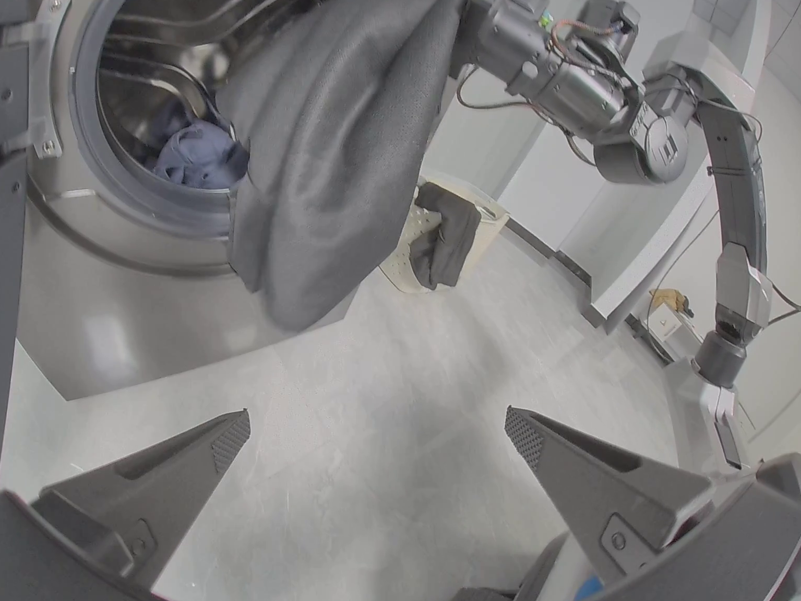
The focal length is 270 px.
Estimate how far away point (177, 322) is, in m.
0.34
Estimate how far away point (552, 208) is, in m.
2.08
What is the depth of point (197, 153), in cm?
33.8
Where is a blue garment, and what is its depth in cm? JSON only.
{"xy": [200, 156], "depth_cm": 34.1}
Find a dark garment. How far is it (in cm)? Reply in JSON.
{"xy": [440, 254], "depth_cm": 70.5}
